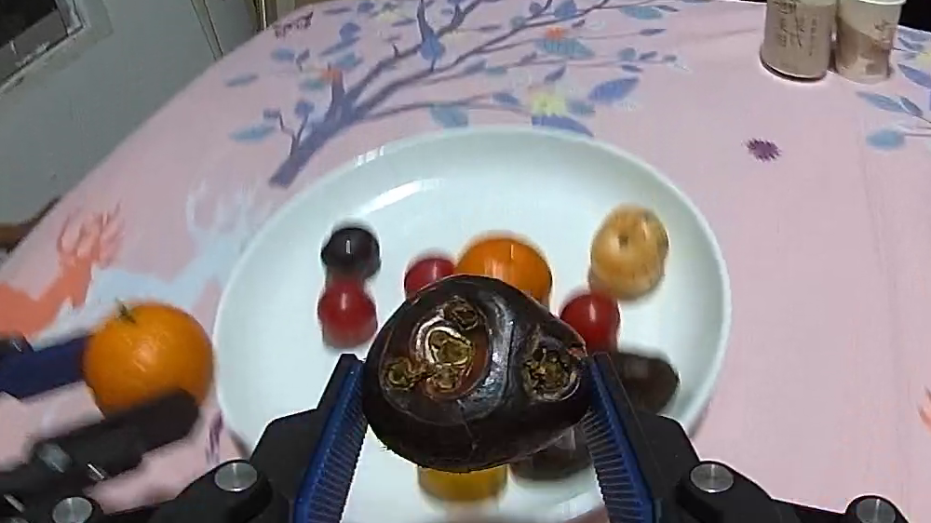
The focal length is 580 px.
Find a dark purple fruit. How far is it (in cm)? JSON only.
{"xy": [351, 250], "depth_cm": 30.7}
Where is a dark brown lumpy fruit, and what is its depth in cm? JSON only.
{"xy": [475, 377], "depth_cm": 10.8}
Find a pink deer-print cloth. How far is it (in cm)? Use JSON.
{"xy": [930, 347], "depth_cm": 22.8}
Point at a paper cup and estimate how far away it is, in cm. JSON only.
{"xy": [869, 7], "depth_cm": 37.8}
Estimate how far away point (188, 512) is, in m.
0.067
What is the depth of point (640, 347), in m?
0.261
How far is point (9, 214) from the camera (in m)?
1.008
